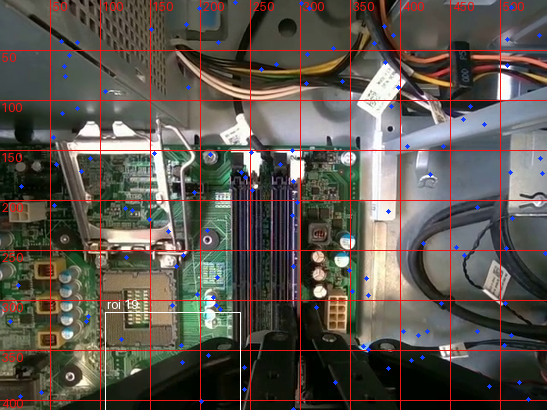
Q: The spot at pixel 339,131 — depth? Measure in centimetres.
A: Approximately 18.7 cm.
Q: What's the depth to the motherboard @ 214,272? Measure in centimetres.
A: Approximately 18.0 cm.
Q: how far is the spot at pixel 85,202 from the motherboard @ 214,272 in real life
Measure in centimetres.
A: Approximately 7.3 cm.
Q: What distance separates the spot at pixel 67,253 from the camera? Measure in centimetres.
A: Approximately 17.7 cm.
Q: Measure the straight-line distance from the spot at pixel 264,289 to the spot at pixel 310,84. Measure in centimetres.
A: Approximately 10.9 cm.
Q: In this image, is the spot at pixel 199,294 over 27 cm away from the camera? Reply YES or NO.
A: NO.
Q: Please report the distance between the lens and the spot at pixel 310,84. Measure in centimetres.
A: Approximately 17.5 cm.
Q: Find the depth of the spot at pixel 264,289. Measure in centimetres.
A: Approximately 17.1 cm.
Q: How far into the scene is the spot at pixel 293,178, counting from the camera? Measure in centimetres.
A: Approximately 16.5 cm.
